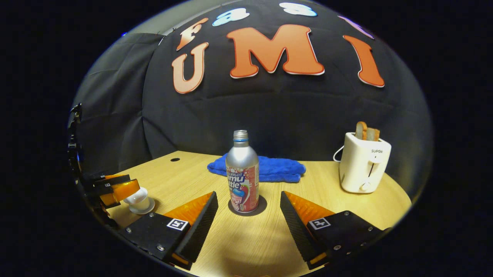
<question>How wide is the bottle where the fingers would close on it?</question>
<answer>The true width of the bottle is 6 centimetres.</answer>
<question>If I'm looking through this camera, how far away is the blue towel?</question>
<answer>From the lens, the blue towel is about 38 centimetres away.</answer>
